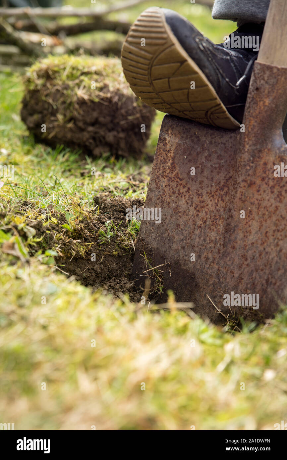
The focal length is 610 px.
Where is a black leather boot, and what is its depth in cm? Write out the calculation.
Position in the image: (189, 68)
Opposite edges: (124, 42), (247, 89)
Apparent size = √((247 − 124)² + (89 − 42)²) = 132 px
Physical size ≈ 13.7 cm
Depth = focal length × physical size ÷ apparent size = 610 × 13.7 ÷ 132 = 63.3 cm
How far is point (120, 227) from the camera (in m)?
0.762
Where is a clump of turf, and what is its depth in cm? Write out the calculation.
Position in the image: (85, 106)
Opposite edges: (24, 80), (149, 133)
Apparent size = √((149 − 24)² + (133 − 80)²) = 136 px
Physical size ≈ 23.1 cm
Depth = focal length × physical size ÷ apparent size = 610 × 23.1 ÷ 136 = 103.6 cm
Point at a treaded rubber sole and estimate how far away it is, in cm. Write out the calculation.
Position in the image: (169, 73)
Opposite edges: (130, 27), (227, 128)
Apparent size = √((227 − 130)² + (128 − 27)²) = 140 px
Physical size ≈ 14.4 cm
Depth = focal length × physical size ÷ apparent size = 610 × 14.4 ÷ 140 = 62.7 cm
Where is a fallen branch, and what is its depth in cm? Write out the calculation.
Position in the image: (74, 26)
Opposite edges: (9, 23), (130, 26)
Apparent size = √((130 − 9)² + (26 − 23)²) = 121 px
Physical size ≈ 31.5 cm
Depth = focal length × physical size ÷ apparent size = 610 × 31.5 ÷ 121 = 158.8 cm
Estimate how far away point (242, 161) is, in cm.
66.4
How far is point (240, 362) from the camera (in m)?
0.570
